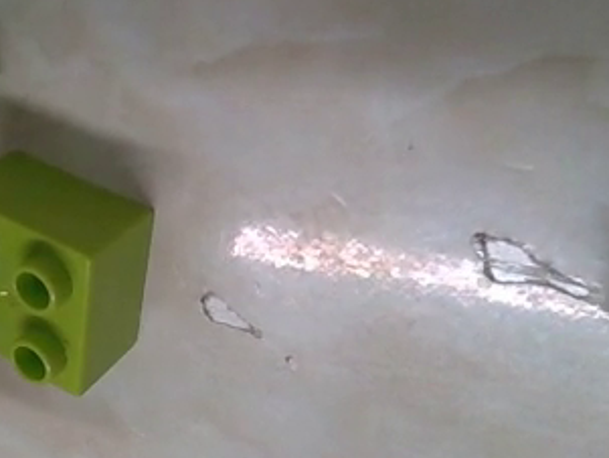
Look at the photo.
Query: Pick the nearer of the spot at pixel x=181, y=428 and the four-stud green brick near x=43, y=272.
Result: four-stud green brick near x=43, y=272
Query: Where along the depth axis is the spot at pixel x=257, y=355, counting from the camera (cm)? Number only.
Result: 14.4
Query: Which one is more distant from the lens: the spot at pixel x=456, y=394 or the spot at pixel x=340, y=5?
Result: spot at pixel x=456, y=394
